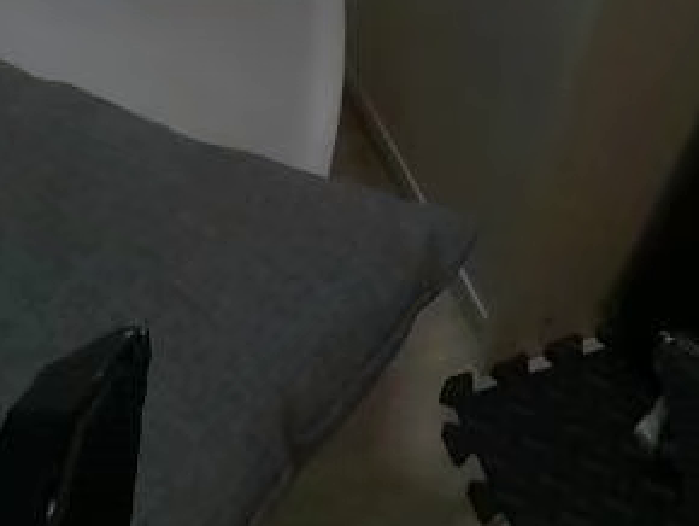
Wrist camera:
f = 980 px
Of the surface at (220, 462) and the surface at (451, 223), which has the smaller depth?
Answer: the surface at (220, 462)
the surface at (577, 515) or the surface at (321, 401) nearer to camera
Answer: the surface at (321, 401)
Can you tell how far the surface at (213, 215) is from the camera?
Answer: 34.6 centimetres
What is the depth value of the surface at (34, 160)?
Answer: 36.2 centimetres
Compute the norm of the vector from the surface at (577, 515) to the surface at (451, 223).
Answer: 50.2 centimetres
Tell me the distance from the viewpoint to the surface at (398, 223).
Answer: 36.3 centimetres
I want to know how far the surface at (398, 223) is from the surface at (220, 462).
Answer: 11.1 centimetres
